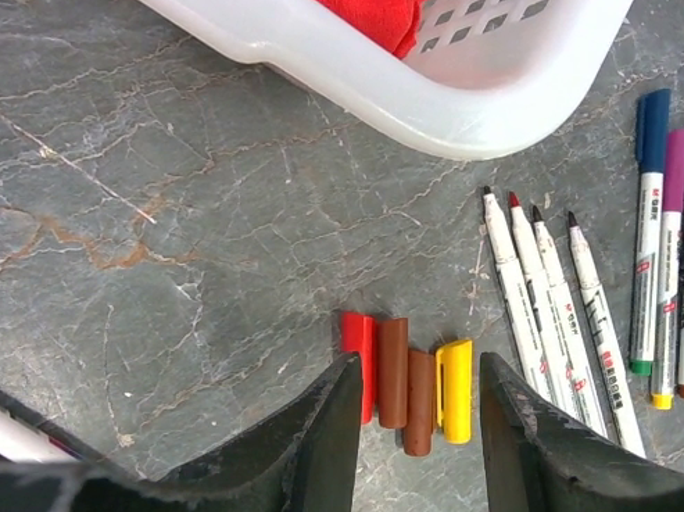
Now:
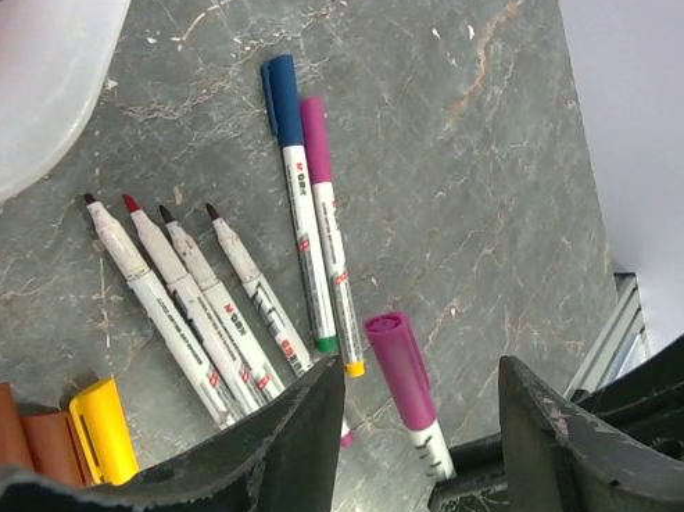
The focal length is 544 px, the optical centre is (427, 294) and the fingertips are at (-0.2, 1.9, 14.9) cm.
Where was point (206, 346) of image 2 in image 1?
[542, 335]
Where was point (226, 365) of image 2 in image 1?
[555, 358]
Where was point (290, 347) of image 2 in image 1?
[610, 359]
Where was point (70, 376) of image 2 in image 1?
[440, 330]
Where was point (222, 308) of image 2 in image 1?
[563, 306]
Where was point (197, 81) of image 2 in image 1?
[581, 105]
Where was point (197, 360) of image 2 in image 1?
[534, 345]
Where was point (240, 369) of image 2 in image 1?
[565, 365]
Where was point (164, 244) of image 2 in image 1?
[530, 239]
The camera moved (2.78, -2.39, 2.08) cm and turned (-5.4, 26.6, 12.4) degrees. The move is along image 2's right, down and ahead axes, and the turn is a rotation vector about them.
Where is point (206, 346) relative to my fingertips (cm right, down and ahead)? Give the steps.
Same point in image 1: (542, 335)
Lens distortion: small
With the camera's turn undone = (542, 335) rotated by (5.4, -26.6, -12.4) degrees = (287, 285)
Parallax in x = 287 - 206 = 81 px
Pixels from centre = 287 - 427 = -140 px
Depth = (focal length · move right - pixels from centre · move ahead) / parallax = (544 · 2.78 - (-140) · 2.08) / 81 = (1512.32 - (-291.2)) / 81 = 1803.52 / 81 = 22.3 cm
Right of the camera = (x - centre x) · depth / focal length = (206 - 427) · 22.3 / 544 = -9.1 cm
Down from the camera = (y - centre y) · depth / focal length = (346 - 294) · 22.3 / 544 = 2.1 cm
From the fingertips = (right, down, depth) - fingertips = (-9.1, 2.1, 22.3) - (-0.2, 1.9, 14.9) = (-8.9, 0.2, 7.4) cm
If I closed now, would that point be between the fingertips? no
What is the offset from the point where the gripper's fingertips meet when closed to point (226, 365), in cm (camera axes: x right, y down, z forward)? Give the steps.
Same point in image 1: (555, 358)
Lens distortion: small
With the camera's turn undone = (555, 358) rotated by (5.4, -26.6, -12.4) degrees = (305, 305)
Parallax in x = 305 - 226 = 79 px
Pixels from centre = 305 - 427 = -122 px
Depth = (focal length · move right - pixels from centre · move ahead) / parallax = (544 · 2.78 - (-122) · 2.08) / 79 = (1512.32 - (-253.76)) / 79 = 1766.08 / 79 = 22.4 cm
Right of the camera = (x - centre x) · depth / focal length = (226 - 427) · 22.4 / 544 = -8.3 cm
Down from the camera = (y - centre y) · depth / focal length = (365 - 294) · 22.4 / 544 = 2.9 cm
From the fingertips = (right, down, depth) - fingertips = (-8.3, 2.9, 22.4) - (-0.2, 1.9, 14.9) = (-8.1, 1.0, 7.5) cm
If I closed now, would that point be between the fingertips? no
